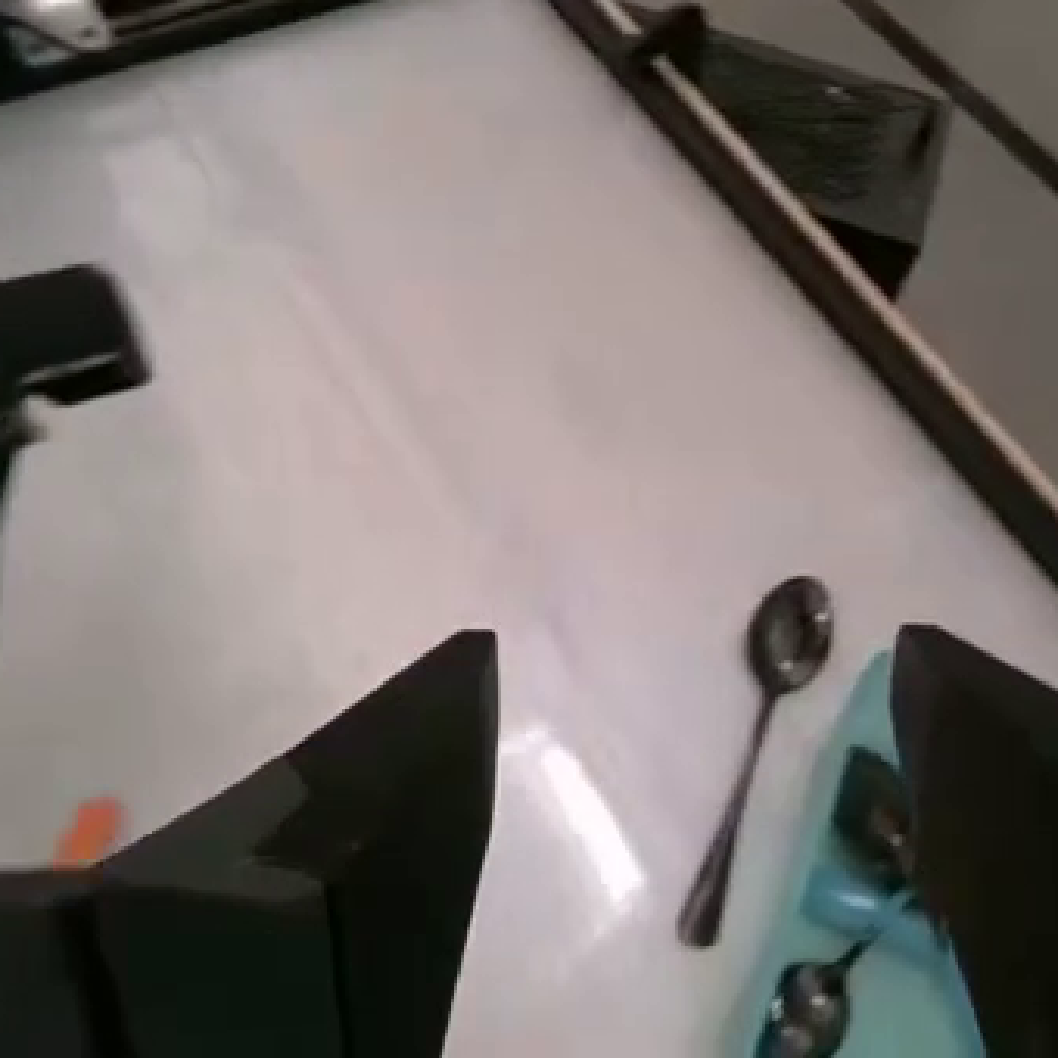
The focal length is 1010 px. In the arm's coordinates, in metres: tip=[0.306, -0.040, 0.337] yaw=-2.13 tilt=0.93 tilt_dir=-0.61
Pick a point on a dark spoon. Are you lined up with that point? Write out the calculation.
Dark spoon: at (748, 754)
Going straight down, the gripper lands at: (547, 1010)
Offset right in the picture ≈ 0.086 m
Offset up in the picture ≈ 0.104 m
Picture right, in the arm's axes = (cos(yaw), sin(yaw)) = (cos(-2.13), sin(-2.13)) = (-0.531, -0.848)
Picture up, in the arm's axes = (-sin(yaw), cos(yaw)) = (0.848, -0.531)
Move = offset right · picture right + offset up · picture up = 0.086 · (-0.531, -0.848) + 0.104 · (0.848, -0.531) = (0.043, -0.128) m
New position = tip + move = (0.306, -0.040) + (0.043, -0.128) = (0.349, -0.168) m
Distance to move = √(0.043² + (-0.128)²) = 0.135 m
Lined up (within 0.02 m)? 0.135 ≥ 0.02, so no
